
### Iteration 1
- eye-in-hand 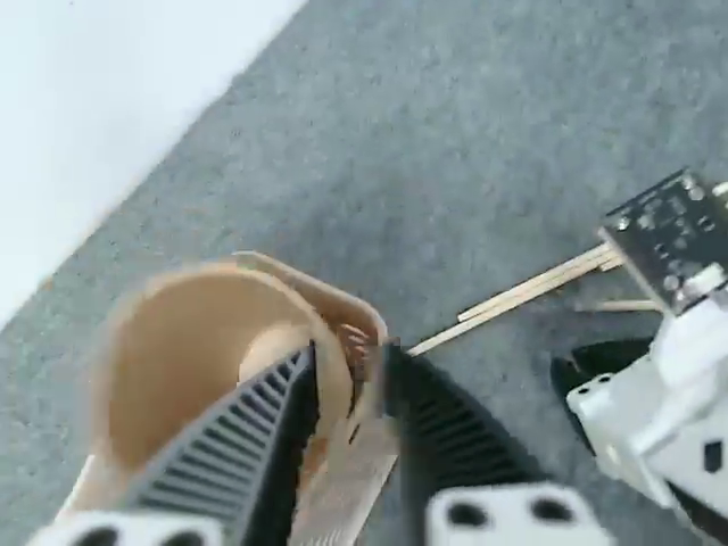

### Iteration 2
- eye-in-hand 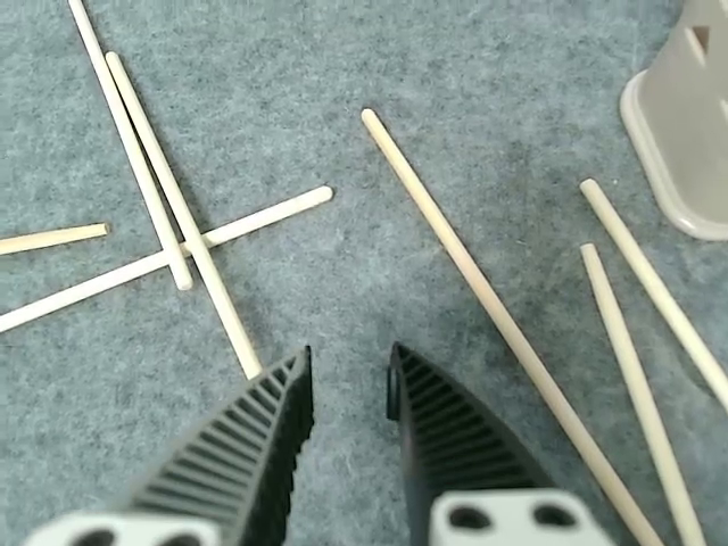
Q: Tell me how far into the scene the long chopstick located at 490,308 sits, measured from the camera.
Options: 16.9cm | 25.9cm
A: 16.9cm
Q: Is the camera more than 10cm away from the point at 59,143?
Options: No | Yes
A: Yes
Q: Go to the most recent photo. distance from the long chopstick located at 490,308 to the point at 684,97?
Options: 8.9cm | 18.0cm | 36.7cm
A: 8.9cm
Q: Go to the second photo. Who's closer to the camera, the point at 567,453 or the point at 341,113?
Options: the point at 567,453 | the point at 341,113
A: the point at 567,453
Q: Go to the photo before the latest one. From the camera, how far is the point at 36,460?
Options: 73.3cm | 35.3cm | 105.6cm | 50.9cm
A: 35.3cm
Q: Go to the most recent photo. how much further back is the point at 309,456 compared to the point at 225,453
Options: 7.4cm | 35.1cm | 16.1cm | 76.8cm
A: 7.4cm
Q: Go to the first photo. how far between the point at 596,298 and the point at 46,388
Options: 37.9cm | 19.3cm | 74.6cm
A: 37.9cm
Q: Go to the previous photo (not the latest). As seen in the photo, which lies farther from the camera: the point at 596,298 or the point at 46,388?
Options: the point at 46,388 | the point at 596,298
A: the point at 46,388
